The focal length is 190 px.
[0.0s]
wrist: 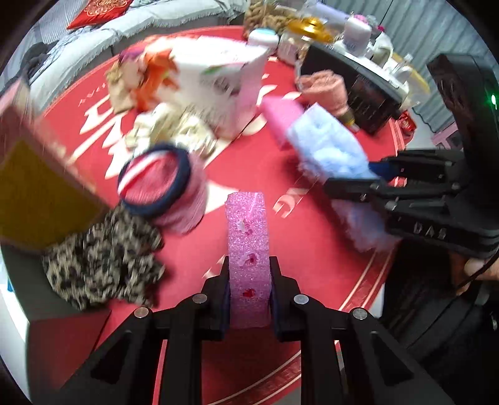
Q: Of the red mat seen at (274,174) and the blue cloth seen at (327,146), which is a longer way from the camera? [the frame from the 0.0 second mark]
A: The red mat
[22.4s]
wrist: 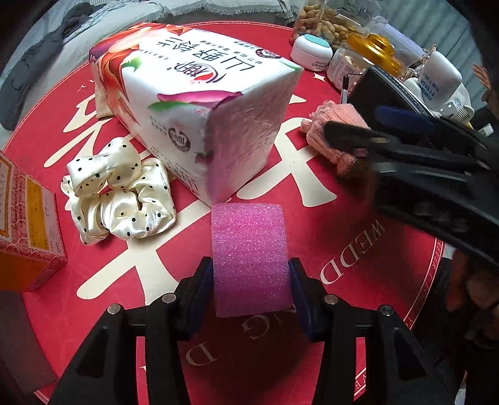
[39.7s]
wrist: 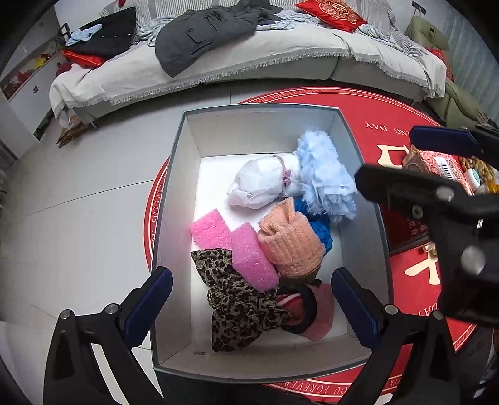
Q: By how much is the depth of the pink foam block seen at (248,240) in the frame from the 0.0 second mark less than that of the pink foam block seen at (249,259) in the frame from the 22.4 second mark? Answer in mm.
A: 32 mm
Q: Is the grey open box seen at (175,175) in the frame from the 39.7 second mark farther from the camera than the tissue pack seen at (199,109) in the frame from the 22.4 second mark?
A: Yes
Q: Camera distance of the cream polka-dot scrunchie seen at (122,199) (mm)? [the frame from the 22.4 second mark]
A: Approximately 112 mm
